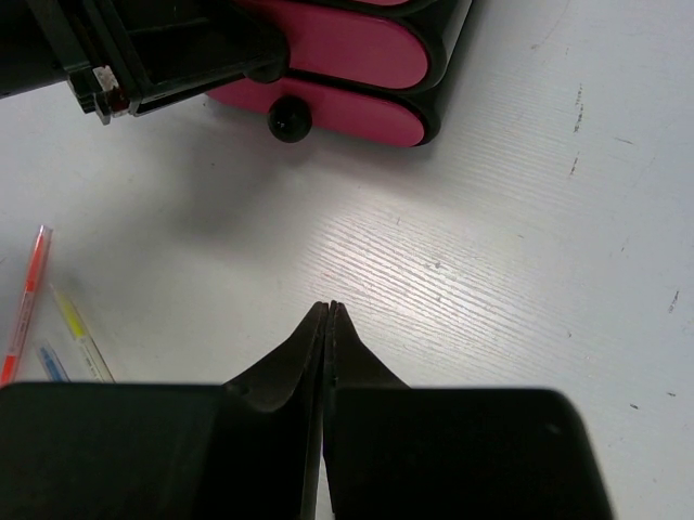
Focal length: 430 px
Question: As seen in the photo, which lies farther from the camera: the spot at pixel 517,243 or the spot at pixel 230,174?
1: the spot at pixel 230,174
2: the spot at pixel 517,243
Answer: 1

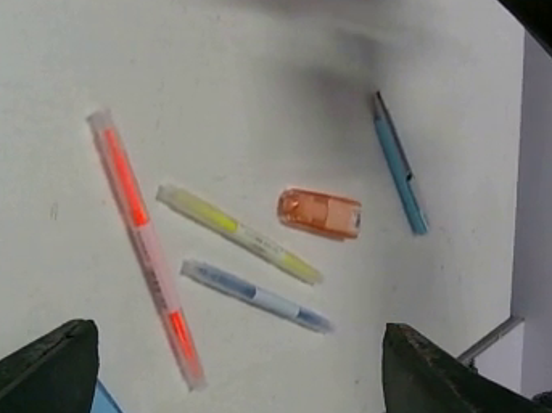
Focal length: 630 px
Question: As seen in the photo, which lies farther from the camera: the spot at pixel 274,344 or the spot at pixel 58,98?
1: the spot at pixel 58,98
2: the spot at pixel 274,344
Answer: 2

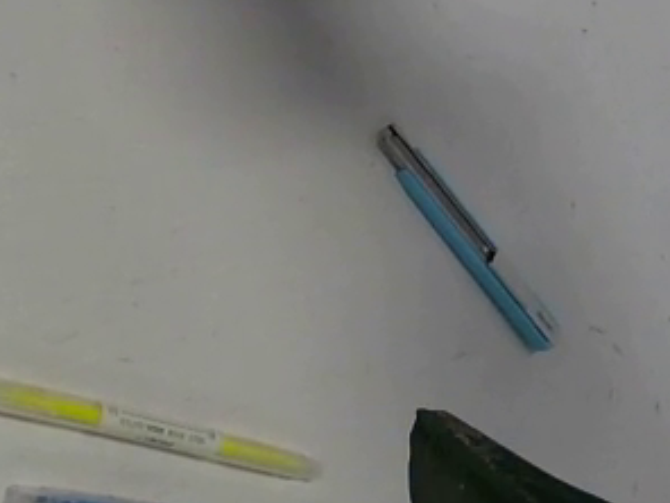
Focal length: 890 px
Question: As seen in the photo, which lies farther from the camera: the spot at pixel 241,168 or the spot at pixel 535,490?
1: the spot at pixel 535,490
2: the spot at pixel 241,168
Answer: 2

